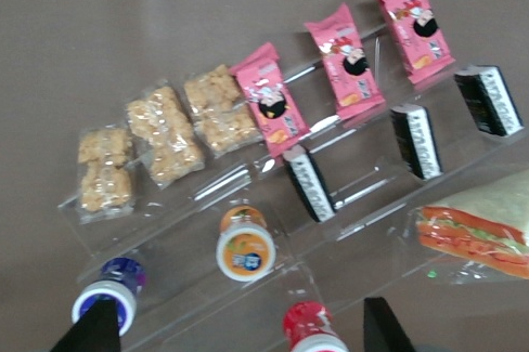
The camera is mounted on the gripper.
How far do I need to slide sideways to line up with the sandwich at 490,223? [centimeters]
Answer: Right: 19.7 centimeters
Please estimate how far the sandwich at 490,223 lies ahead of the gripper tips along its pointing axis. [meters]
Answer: Approximately 0.201 meters
